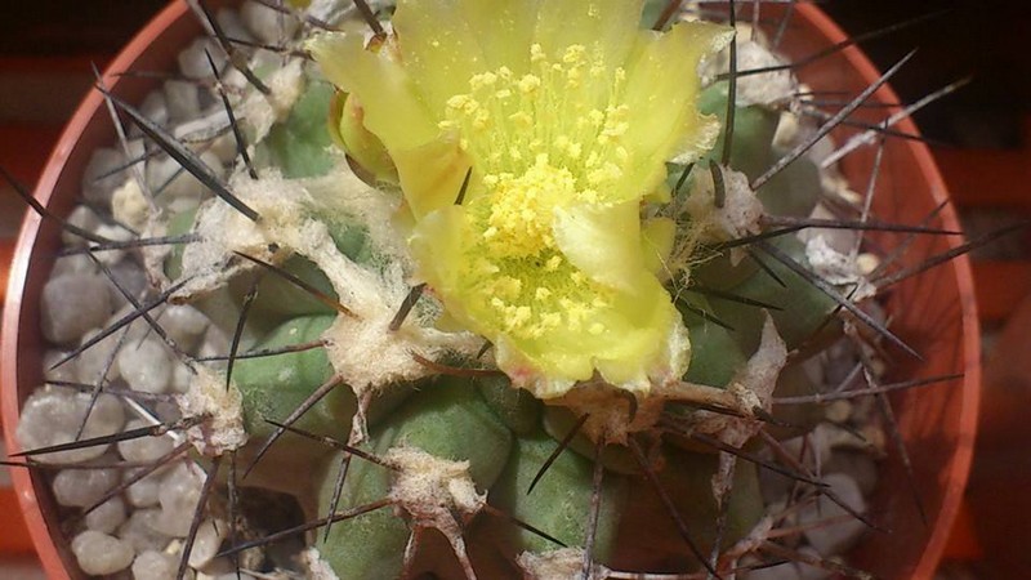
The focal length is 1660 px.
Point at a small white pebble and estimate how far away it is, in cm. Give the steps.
Location: (65, 423)
Edge pixels: (17, 428), (124, 418)
Span in pixels = sqrt((124 - 17)**2 + (428 - 418)**2) = 107 px
Actual span ~ 1.0 cm
Distance from the camera = focal length * actual span / span in pixels = 1660 * 1.0 / 107 = 15.5 cm
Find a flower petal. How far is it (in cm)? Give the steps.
Location: (669, 97)
Edge pixels: (647, 190), (686, 22)
Span in pixels = sqrt((686 - 647)**2 + (190 - 22)**2) = 172 px
Actual span ~ 1.2 cm
Distance from the camera = focal length * actual span / span in pixels = 1660 * 1.2 / 172 = 11.6 cm
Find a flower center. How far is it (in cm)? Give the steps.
Location: (545, 124)
Edge pixels: (441, 121), (626, 125)
Span in pixels = sqrt((626 - 441)**2 + (125 - 121)**2) = 185 px
Actual span ~ 1.4 cm
Distance from the camera = focal length * actual span / span in pixels = 1660 * 1.4 / 185 = 12.6 cm
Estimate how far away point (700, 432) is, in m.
0.129
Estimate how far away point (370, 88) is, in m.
0.116
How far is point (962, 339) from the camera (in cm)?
16.2
